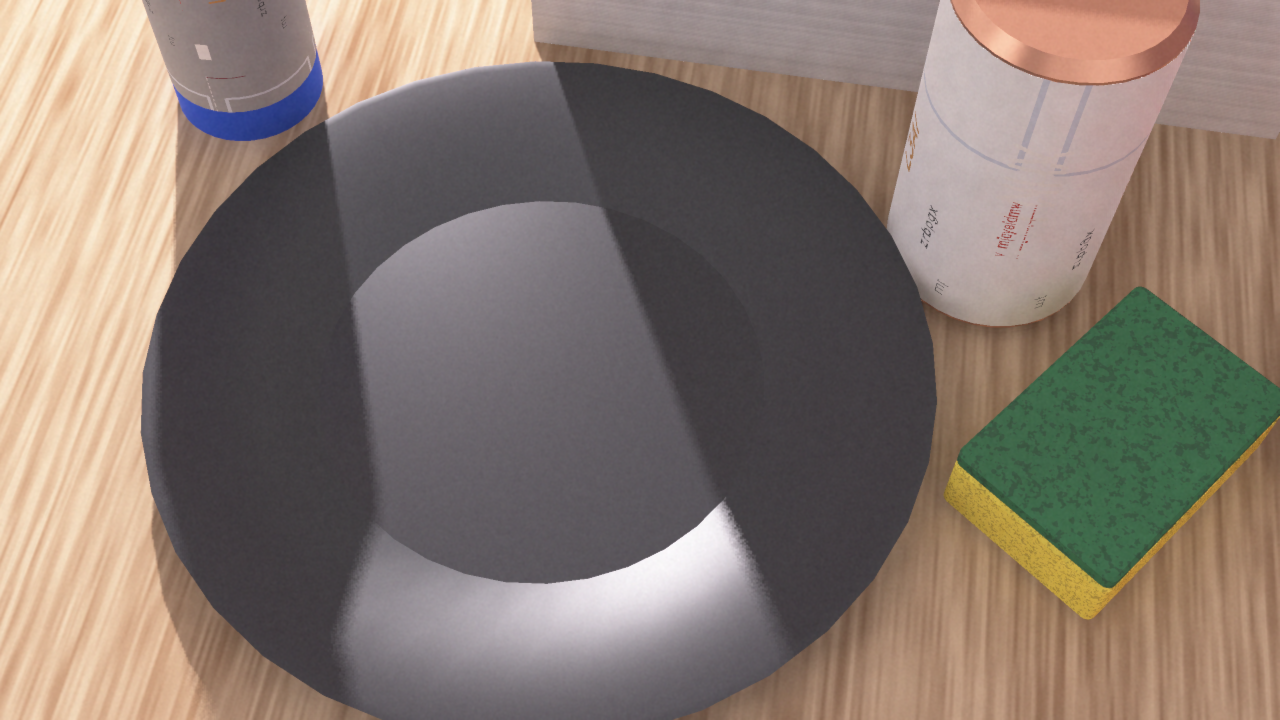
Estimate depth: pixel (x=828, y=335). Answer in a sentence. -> From the viewpoint of this photo, pixel (x=828, y=335) is 48.4 cm away.
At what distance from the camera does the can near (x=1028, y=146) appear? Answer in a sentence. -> In camera coordinates, the can near (x=1028, y=146) has a depth of 42.0 cm.
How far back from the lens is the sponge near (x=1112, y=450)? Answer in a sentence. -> Along the camera's viewing axis, the sponge near (x=1112, y=450) is 44.2 cm out.
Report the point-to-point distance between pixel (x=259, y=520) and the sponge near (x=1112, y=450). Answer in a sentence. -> The distance from pixel (x=259, y=520) to the sponge near (x=1112, y=450) is 24.3 cm.
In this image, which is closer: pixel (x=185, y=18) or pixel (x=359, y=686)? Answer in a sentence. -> Of pixel (x=185, y=18) and pixel (x=359, y=686), the lower depth value goes to pixel (x=359, y=686).
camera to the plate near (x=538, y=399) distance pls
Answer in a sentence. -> By my estimate, the plate near (x=538, y=399) is 47.8 cm from the camera.
